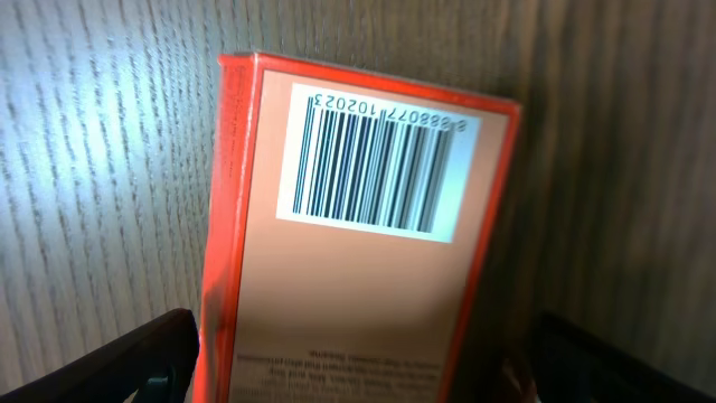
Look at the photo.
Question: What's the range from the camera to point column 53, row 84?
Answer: approx. 11 centimetres

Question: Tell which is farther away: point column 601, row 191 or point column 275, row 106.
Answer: point column 601, row 191

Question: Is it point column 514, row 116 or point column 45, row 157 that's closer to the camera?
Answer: point column 514, row 116

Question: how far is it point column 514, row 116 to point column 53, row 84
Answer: approx. 13 centimetres

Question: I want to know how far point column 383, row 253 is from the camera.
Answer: approx. 8 centimetres

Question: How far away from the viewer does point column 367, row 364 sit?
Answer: approx. 9 centimetres

